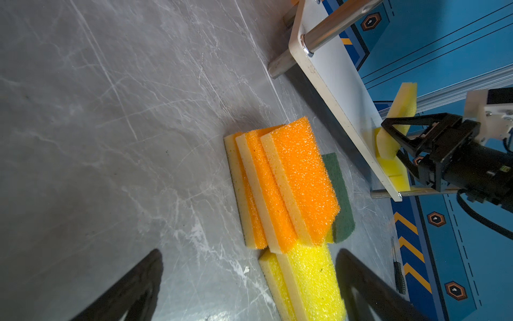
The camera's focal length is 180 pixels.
How much do the fingers need to go left or right to get in line with the metal post at 353,12 in millimetres? Answer: 121 millimetres to the right.
depth of the green-topped sponge at 342,228
(Unit: millimetres) Answer: 246 millimetres.
gap between jaw tips and the yellow sponge at 268,261 in millimetres? Answer: About 114 millimetres.
Does the TCP fall short of the metal post at 353,12 after 430 millimetres along its heading? Return a boolean. Answer: False
